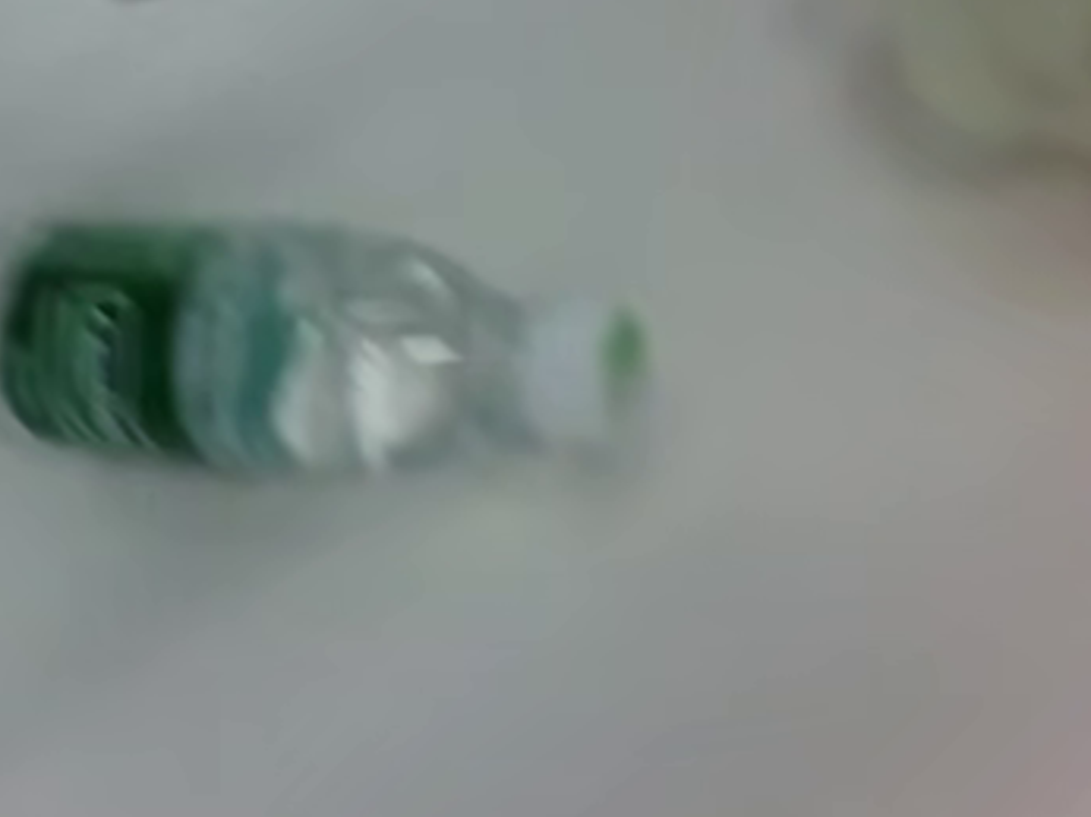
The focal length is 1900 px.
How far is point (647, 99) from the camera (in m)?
0.52
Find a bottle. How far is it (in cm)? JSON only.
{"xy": [263, 354], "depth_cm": 42.8}
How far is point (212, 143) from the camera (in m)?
0.58
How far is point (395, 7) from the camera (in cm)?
59.4
